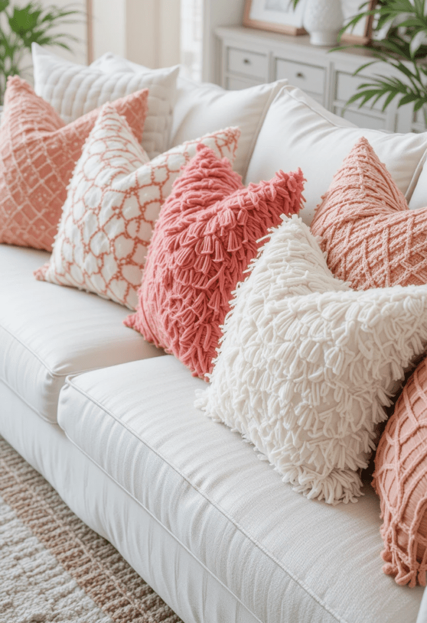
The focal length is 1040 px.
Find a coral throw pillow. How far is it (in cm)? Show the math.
Location: (205, 254)
Opposite edges: (162, 347), (239, 175)
Span in pixels = √((239 − 162)² + (347 − 175)²) = 188 px
Actual span ≈ 42.5 cm
Distance from the camera = focal length × actual span / span in pixels = 1040 × 42.5 / 188 = 235.1 cm
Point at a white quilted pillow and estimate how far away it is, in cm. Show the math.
Location: (105, 89)
Opposite edges: (35, 72), (172, 112)
Span in pixels = √((172 − 35)² + (112 − 72)²) = 143 px
Actual span ≈ 42.4 cm
Distance from the camera = focal length × actual span / span in pixels = 1040 × 42.4 / 143 = 308.4 cm
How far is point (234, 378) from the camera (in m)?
2.154
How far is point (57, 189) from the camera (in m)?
2.890
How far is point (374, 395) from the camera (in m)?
2.037
